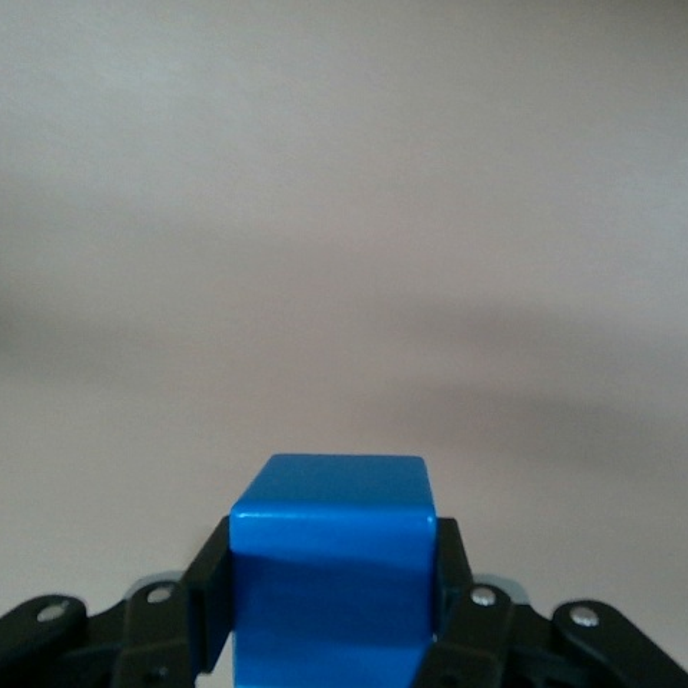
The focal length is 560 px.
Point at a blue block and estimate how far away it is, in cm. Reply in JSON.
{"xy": [333, 533], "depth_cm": 12.9}
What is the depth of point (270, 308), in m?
0.468
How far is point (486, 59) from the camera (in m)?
0.417
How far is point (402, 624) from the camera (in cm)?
13.1
